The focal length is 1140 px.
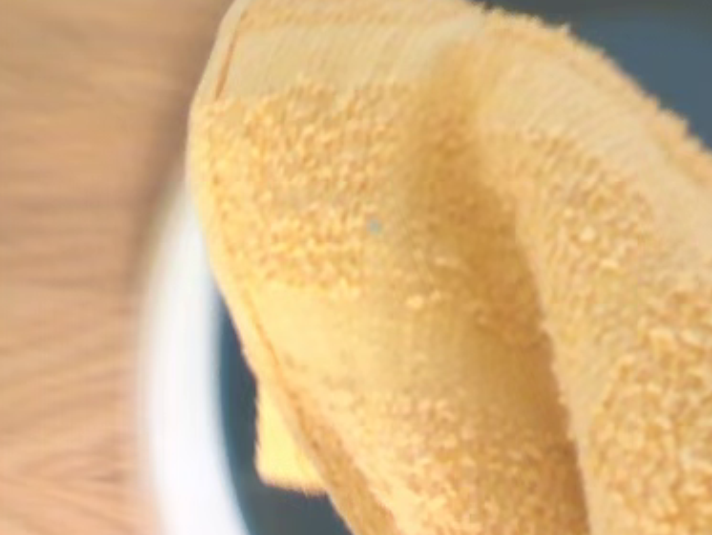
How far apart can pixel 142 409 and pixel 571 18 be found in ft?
0.47

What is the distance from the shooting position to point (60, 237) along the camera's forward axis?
293 mm

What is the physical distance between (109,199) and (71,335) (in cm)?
3.6

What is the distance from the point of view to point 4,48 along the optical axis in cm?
29.3

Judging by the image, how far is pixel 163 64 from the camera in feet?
0.95

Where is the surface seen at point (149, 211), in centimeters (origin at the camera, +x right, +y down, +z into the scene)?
(-5.2, -1.4, 29.2)

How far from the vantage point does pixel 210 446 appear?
288 mm

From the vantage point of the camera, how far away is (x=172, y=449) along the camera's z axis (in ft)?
0.95

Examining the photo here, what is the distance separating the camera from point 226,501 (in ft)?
0.95

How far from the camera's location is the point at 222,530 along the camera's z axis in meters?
0.29

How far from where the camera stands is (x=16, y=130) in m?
0.29

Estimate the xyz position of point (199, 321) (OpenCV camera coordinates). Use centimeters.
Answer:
(-3.9, 1.4, 28.7)

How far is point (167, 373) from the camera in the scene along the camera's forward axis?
0.29 m

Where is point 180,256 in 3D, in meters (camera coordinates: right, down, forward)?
(-0.044, -0.003, 0.288)
